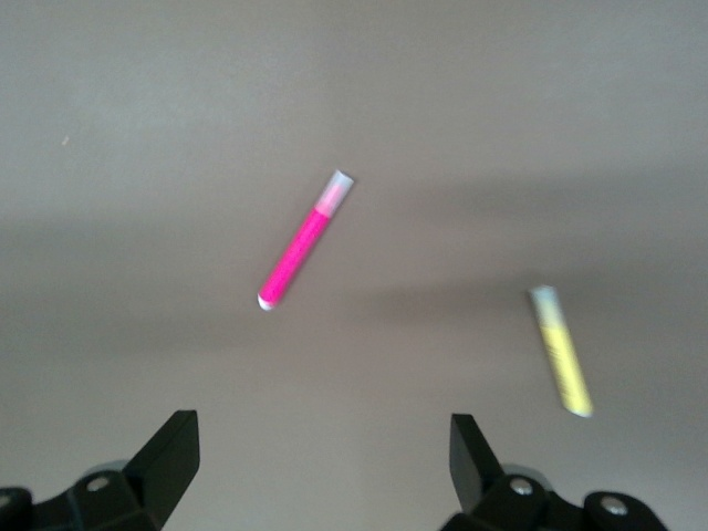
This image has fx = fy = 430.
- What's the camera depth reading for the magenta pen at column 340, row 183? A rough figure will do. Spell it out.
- Thirty-four centimetres
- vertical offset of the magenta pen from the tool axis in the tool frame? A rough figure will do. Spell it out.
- Up eleven centimetres
